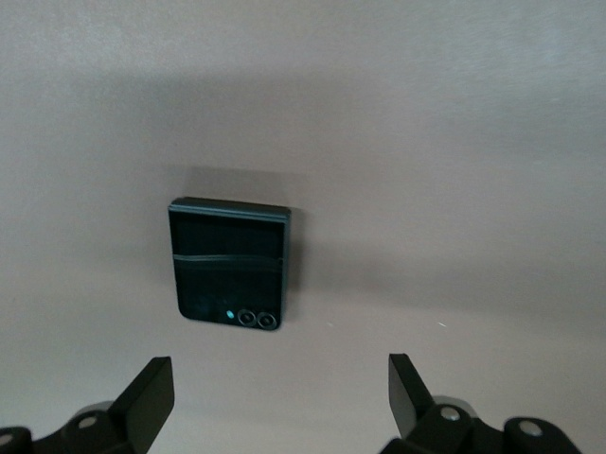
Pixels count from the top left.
**Question:** Find the depth of the point at (x=310, y=19). In millimetres, please.
**Answer:** roughly 182 mm

**Question:** how far away is the point at (x=259, y=132) from the point at (x=323, y=349)
In millimetres, please.
**Answer:** roughly 155 mm

**Question:** does the point at (x=259, y=132) sit further than 500 mm away from the lens
Return a boolean.
**Answer:** false

**Question:** Is the point at (x=423, y=58) further back in the scene than the point at (x=164, y=276)? Return a boolean.
**Answer:** false

**Question:** What is the distance between the camera and the point at (x=169, y=183)? In millimetres, please.
**Answer:** roughly 226 mm

**Question:** Estimate the distance that separates the point at (x=169, y=183) and the point at (x=164, y=276). In millimetres, please.
**Answer:** roughly 69 mm

**Question:** Please compute the straight-line distance between the point at (x=398, y=158) and the point at (x=310, y=19). In millimetres, please.
**Answer:** roughly 84 mm

